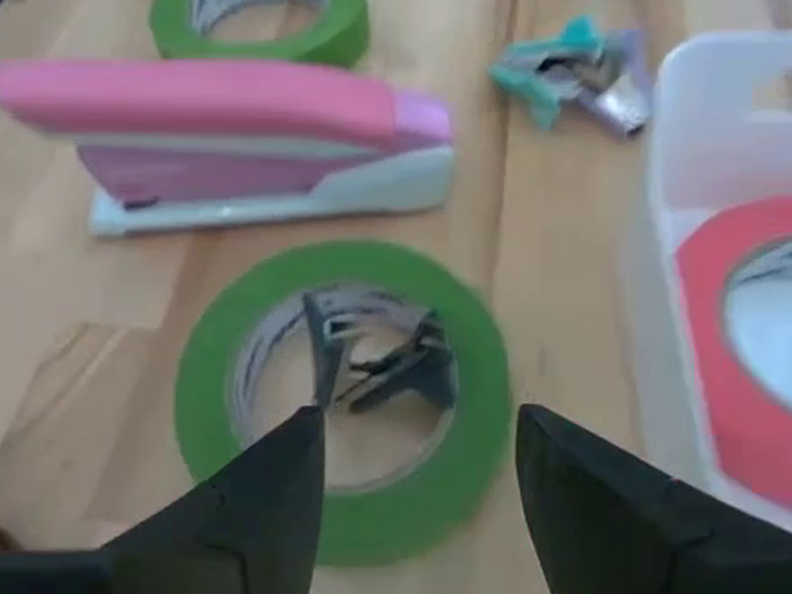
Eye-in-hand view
If this photo were placed immediately to the right of another photo, would the pink stapler @ (223, 143) be closer to the join than to this photo's outer edge?
Answer: Yes.
If you stood in front of the camera, facing it, which way, right or left, would you turn your head to look straight at the pink stapler @ (223, 143)?
Answer: Right.
